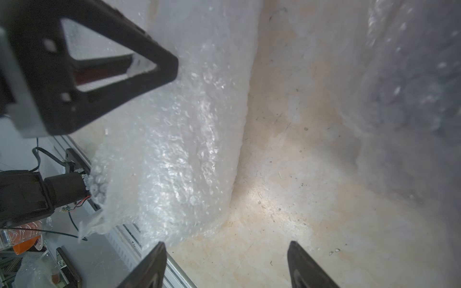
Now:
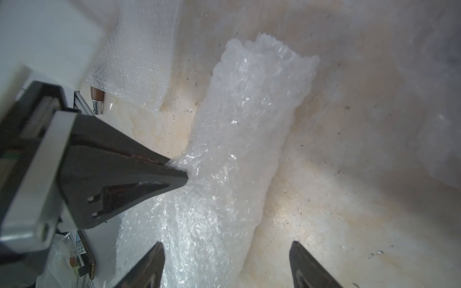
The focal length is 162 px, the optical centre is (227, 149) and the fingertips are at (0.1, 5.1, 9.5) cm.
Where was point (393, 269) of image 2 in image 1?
[348, 263]
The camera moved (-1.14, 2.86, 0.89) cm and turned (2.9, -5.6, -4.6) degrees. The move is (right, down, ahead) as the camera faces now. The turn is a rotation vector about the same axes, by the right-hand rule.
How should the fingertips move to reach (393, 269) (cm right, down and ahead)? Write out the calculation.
In image 1: (348, 263)
Lens distortion: small
Without the rotation = (348, 263) rotated by (-2.9, 5.6, 4.6) degrees = (369, 297)
Disparity in y = 297 − 269 = 28 px
Pixels from centre = 297 − 149 = 148 px
Depth = (focal length × move down − pixels from centre × move ahead) ÷ disparity = (162 × 2.86 − 148 × 0.89) ÷ 28 = (463.32 − 131.72) ÷ 28 = 331.6 ÷ 28 = 11.8 cm
Right of the camera ≈ 12.1 cm
Down from the camera ≈ 8.2 cm
From the fingertips = (right, down, depth) − fingertips = (12.1, 8.2, 11.8) − (0.1, 5.1, 9.5) = (12.0, 3.1, 2.3) cm
Would the fingertips close on that exact spot? no
